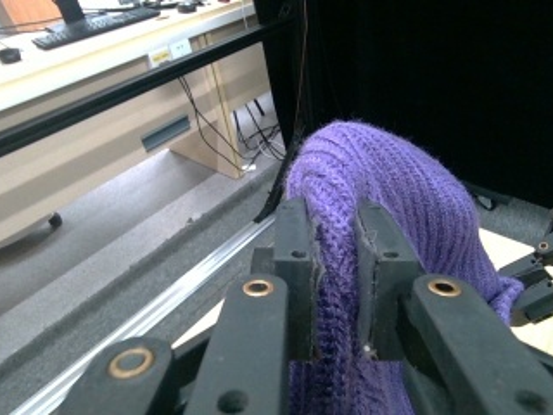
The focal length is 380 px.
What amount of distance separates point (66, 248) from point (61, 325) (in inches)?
15.57

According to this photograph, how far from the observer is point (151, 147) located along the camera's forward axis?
4.563 ft

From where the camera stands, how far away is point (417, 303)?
0.224 ft

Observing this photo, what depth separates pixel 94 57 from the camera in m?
1.099

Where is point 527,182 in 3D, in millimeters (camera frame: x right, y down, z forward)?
(876, -87, 1268)

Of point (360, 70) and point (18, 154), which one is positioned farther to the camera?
point (360, 70)

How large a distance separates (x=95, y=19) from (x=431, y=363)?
62.46 inches

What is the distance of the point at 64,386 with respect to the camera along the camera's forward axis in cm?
108.1

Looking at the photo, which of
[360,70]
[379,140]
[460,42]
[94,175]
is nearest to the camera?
[379,140]

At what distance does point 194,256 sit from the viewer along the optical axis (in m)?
1.401

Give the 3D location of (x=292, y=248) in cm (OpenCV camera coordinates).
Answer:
(0.4, 0.9, 8.2)

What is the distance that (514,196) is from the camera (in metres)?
1.334

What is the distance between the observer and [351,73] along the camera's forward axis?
1538 mm

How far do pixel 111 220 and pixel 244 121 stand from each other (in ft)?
3.009

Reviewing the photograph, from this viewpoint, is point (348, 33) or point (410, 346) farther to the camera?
point (348, 33)

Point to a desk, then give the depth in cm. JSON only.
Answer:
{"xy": [52, 78], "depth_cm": 104.8}

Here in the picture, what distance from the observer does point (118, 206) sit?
1.707 meters

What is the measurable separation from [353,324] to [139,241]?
1.532 metres
